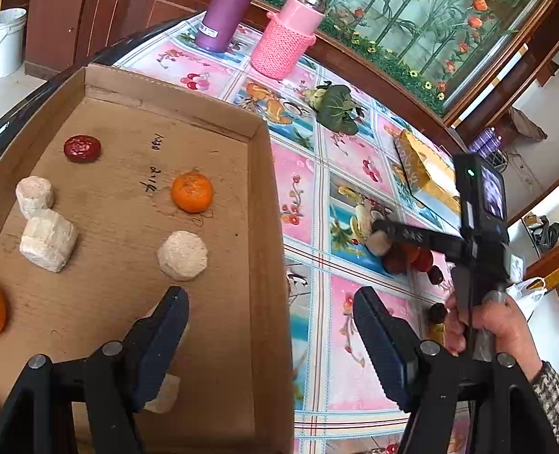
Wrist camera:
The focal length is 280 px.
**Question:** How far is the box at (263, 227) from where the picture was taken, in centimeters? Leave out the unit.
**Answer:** 22.2

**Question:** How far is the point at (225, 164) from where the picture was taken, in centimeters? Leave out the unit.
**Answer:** 26.6

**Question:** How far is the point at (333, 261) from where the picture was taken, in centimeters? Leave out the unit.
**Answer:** 27.2

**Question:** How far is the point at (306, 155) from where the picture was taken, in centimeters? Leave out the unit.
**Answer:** 34.8

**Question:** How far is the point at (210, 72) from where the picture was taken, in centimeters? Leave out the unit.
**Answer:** 36.0

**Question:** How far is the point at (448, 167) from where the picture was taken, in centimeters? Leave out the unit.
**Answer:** 59.8

